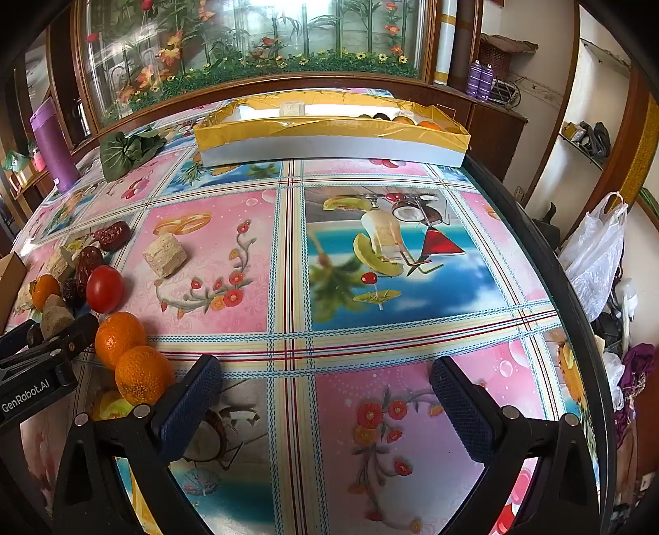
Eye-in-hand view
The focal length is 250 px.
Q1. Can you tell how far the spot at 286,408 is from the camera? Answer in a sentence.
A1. Seen from the camera, the spot at 286,408 lies at a depth of 0.101 m.

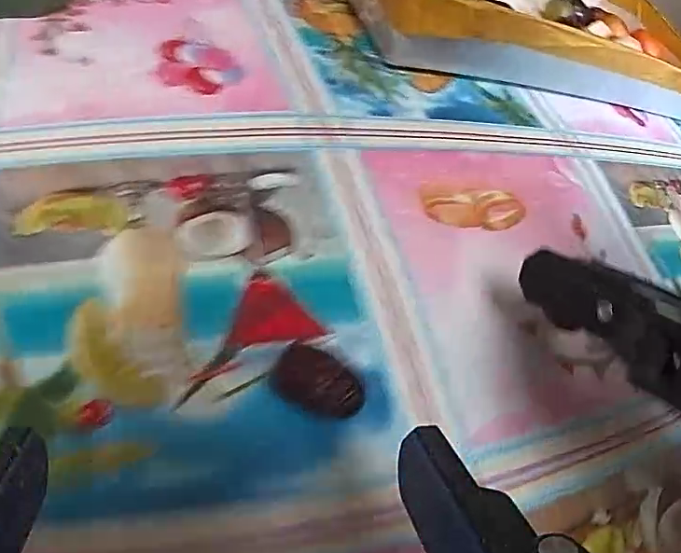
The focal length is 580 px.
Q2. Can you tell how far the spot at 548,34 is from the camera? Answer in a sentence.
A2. Seen from the camera, the spot at 548,34 lies at a depth of 0.273 m.

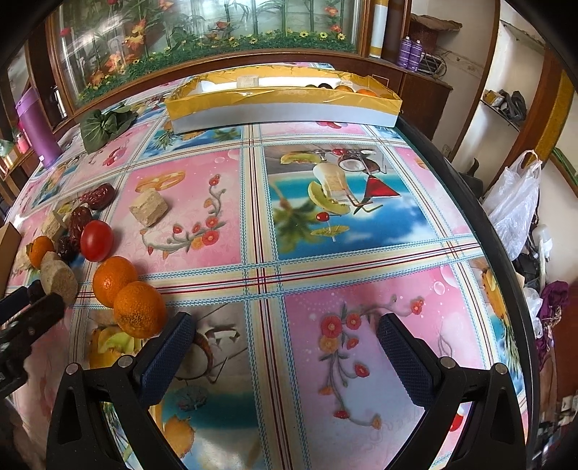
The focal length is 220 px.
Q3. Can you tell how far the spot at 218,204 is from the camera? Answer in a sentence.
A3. Seen from the camera, the spot at 218,204 lies at a depth of 0.159 m.

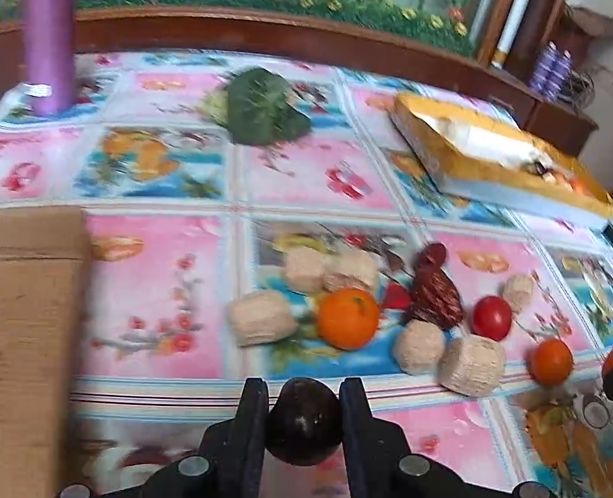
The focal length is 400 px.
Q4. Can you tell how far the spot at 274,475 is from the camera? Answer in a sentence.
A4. Seen from the camera, the spot at 274,475 lies at a depth of 0.155 m.

